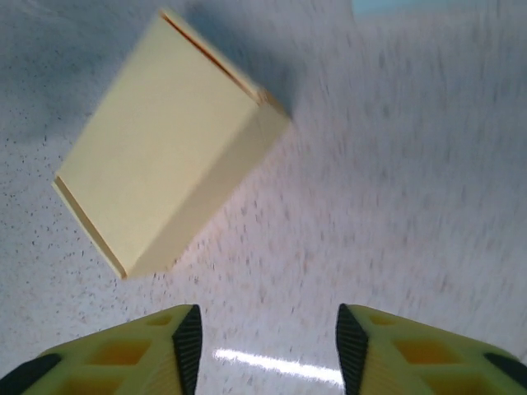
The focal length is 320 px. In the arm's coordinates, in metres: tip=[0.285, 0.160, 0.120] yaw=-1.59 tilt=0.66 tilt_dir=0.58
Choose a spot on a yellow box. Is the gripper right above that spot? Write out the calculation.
Yellow box: pixel (182, 125)
Going straight down, the gripper lands at: (343, 269)
Gap right in the picture ≈ -0.087 m
Gap up in the picture ≈ 0.088 m
Picture right, in the arm's axes = (cos(yaw), sin(yaw)) = (cos(-1.59), sin(-1.59)) = (-0.019, -1.000)
Picture up, in the arm's axes = (-sin(yaw), cos(yaw)) = (1.000, -0.019)
Move = gap right × picture right + gap up × picture up = -0.087 × (-0.019, -1.000) + 0.088 × (1.000, -0.019) = (0.090, 0.085) m
New position = tip + move = (0.285, 0.160) + (0.090, 0.085) = (0.375, 0.245) m
Length of the move = √(0.090² + 0.085²) = 0.124 m
Lined up (within 0.02 m)? 0.124 ≥ 0.02, so no
